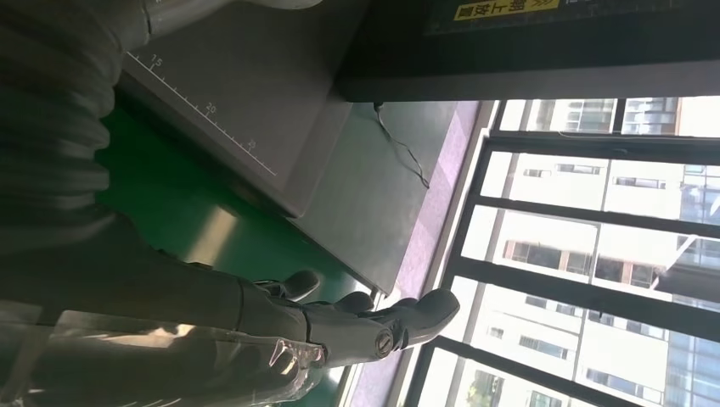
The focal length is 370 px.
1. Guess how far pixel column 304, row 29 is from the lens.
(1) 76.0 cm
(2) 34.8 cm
2
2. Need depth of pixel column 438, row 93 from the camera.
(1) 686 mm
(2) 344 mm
2
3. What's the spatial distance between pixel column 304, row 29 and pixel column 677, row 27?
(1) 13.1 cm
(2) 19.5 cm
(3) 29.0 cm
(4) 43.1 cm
3
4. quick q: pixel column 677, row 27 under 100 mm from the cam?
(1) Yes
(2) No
2
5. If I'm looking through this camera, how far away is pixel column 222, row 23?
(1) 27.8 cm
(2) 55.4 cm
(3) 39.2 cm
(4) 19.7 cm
1
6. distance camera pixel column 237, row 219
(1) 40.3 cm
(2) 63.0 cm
1
